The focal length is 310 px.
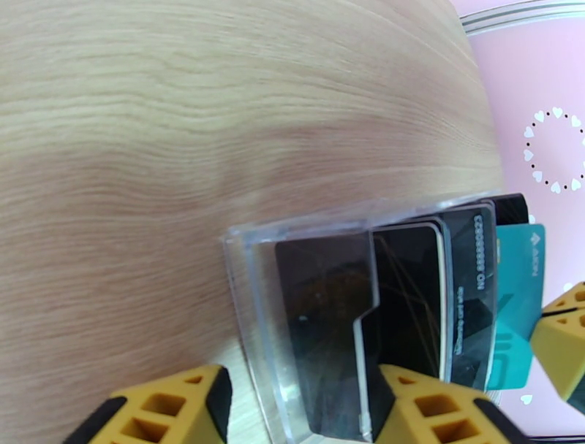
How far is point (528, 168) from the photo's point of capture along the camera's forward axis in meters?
0.461

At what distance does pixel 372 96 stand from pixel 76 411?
202mm

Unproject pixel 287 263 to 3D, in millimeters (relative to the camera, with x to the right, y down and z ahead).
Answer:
(-2, 12, 102)

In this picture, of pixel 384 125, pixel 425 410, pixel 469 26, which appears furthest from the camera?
pixel 469 26

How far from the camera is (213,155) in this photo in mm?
99

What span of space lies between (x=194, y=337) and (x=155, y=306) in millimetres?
17

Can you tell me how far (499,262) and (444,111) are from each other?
0.187 metres

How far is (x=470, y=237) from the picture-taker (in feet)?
0.308

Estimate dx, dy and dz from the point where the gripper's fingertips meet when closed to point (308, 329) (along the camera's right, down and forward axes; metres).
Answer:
(0.003, -0.014, 0.009)

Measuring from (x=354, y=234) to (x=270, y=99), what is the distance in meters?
0.066

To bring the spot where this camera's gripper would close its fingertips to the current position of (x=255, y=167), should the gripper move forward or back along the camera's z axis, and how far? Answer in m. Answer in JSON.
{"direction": "forward", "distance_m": 0.020}

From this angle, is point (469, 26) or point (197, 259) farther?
point (469, 26)

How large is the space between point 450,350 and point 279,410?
7.2 cm

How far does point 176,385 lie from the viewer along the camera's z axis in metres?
0.071

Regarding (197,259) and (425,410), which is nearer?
(425,410)

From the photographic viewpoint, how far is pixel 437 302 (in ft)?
0.266

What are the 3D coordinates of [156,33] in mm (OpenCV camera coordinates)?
(-48, -69, 82)

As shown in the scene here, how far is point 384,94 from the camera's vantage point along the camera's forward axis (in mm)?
172

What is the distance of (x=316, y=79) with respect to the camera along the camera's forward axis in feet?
0.436

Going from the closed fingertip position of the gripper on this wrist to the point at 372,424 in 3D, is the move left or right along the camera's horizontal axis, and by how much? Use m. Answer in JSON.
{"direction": "right", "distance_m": 0.023}

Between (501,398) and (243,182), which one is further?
(501,398)

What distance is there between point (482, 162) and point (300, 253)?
1.121 feet

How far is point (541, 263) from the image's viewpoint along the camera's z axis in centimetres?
9.8

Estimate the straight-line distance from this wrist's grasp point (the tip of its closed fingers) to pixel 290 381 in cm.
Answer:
2.8

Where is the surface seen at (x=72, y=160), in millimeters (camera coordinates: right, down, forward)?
(-63, -19, 68)

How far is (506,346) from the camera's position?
0.111 metres

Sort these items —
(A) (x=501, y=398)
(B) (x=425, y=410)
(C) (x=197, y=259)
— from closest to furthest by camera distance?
(B) (x=425, y=410), (C) (x=197, y=259), (A) (x=501, y=398)
